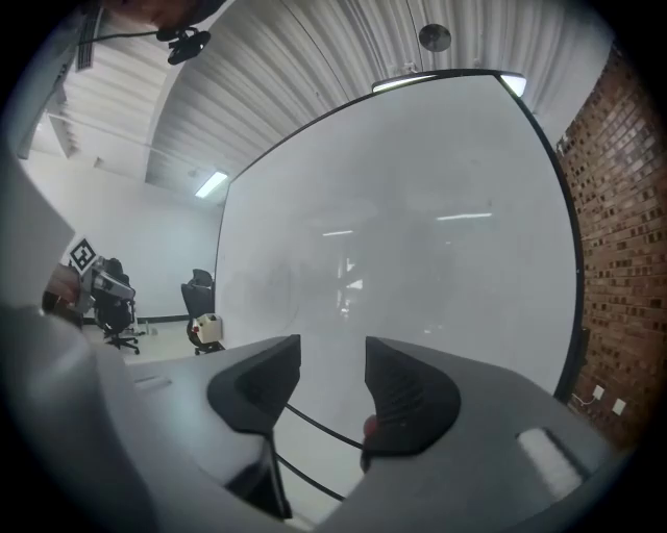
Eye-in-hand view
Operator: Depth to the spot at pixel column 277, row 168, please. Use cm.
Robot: 45.8 cm
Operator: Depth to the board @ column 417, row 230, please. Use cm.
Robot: 22.4 cm
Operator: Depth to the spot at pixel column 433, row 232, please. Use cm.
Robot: 21.1 cm
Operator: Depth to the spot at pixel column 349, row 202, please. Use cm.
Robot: 29.7 cm
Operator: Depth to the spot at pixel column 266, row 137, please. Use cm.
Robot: 163.6 cm
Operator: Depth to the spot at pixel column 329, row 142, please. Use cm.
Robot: 34.8 cm
